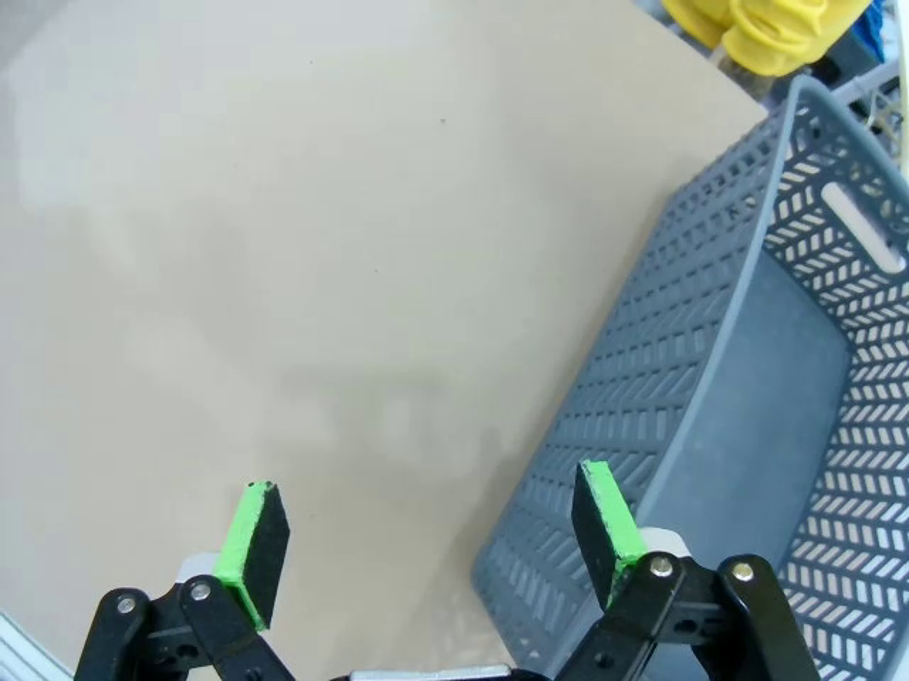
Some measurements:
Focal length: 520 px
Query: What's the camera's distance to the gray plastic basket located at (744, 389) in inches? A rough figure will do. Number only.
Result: 12
